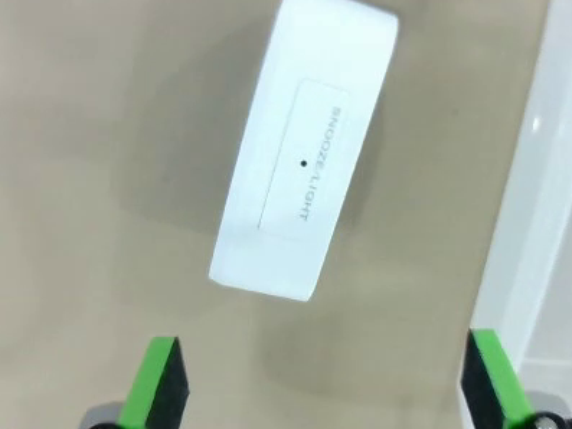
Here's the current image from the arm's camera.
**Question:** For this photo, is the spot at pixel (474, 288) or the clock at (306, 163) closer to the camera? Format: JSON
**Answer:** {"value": "clock at (306, 163)"}

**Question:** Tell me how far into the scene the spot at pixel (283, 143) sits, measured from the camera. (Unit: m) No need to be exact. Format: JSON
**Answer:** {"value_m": 0.21}

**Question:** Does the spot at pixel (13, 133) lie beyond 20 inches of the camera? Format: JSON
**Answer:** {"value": false}

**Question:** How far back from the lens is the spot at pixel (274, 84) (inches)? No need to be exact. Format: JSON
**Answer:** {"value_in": 8}

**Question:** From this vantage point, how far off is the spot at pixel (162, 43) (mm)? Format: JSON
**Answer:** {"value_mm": 266}

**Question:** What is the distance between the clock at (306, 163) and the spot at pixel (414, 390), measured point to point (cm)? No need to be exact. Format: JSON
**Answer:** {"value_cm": 20}

